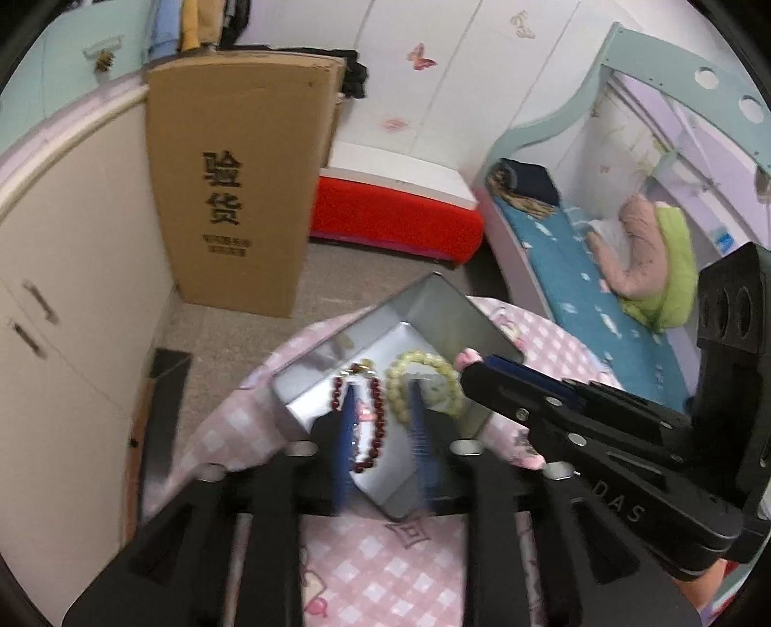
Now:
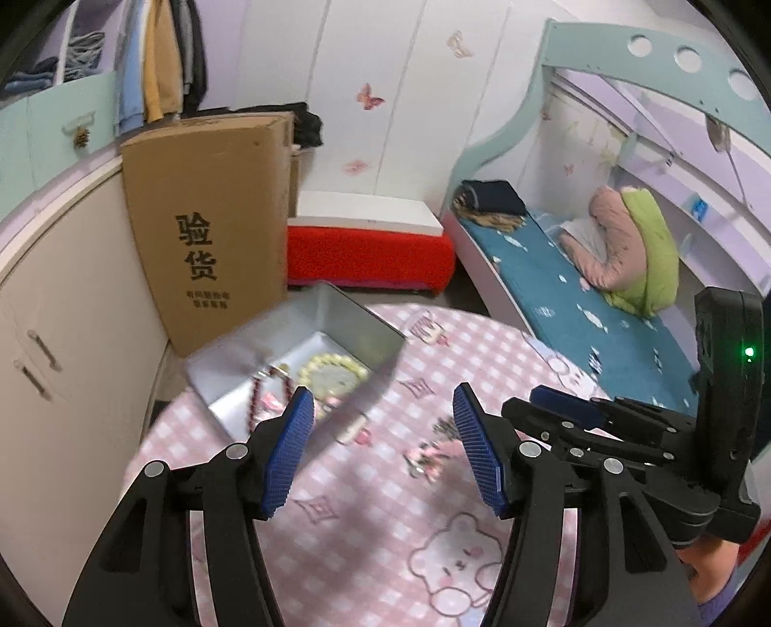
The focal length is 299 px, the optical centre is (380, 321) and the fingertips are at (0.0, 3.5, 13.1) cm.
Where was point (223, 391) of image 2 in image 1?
[301, 390]
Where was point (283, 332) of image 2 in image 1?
[369, 323]
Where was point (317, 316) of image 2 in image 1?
[412, 309]
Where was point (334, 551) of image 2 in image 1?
[423, 573]
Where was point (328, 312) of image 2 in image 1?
[428, 303]
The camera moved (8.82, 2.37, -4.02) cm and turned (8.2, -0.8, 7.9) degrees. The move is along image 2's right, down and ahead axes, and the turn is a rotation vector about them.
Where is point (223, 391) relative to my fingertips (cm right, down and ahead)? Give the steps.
Same point in image 1: (301, 390)
Lens distortion: too large to triangulate
Depth by eye ≈ 22.0 cm
Right of the camera ≈ -13.1 cm
Down from the camera ≈ 5.8 cm
From the fingertips = (right, down, depth) - fingertips = (-13.1, 5.8, 22.0) - (0.0, 3.5, 13.1) = (-13.1, 2.3, 8.9) cm
Would the fingertips close on that exact spot? no
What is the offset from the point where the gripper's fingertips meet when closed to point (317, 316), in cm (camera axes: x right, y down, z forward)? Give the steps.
Same point in image 1: (412, 309)
Lens distortion: small
With the camera's turn undone = (412, 309) rotated by (-8.2, 0.8, -7.9) degrees = (417, 347)
Disparity in x = 417 - 317 = 100 px
Pixels from centre = 417 - 380 = 37 px
Depth = (focal length * move right - pixels from centre * move ahead) / disparity = (299 * 8.82 - 37 * (-4.02)) / 100 = (2637.18 - (-148.74)) / 100 = 2785.92 / 100 = 27.9 cm
Right of the camera = (x - centre x) * depth / focal length = (317 - 380) * 27.9 / 299 = -5.9 cm
Down from the camera = (y - centre y) * depth / focal length = (316 - 321) * 27.9 / 299 = -0.5 cm
From the fingertips = (right, down, depth) - fingertips = (-5.9, -0.5, 27.9) - (0.0, 3.5, 13.1) = (-5.9, -4.0, 14.8) cm
Would the fingertips close on that exact spot? no
